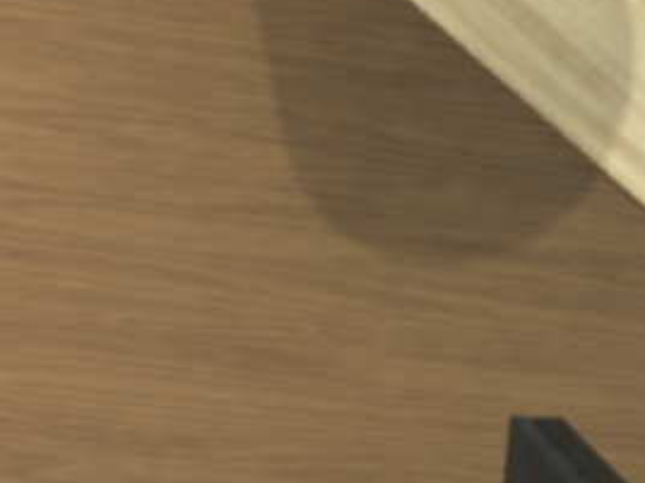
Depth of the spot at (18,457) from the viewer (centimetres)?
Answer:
24.7cm
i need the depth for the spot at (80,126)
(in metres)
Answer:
0.227m
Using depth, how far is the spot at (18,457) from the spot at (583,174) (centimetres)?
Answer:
18.1cm
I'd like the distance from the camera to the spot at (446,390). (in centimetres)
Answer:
26.8cm
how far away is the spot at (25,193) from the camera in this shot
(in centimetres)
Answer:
22.8cm
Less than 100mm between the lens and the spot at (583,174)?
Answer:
no
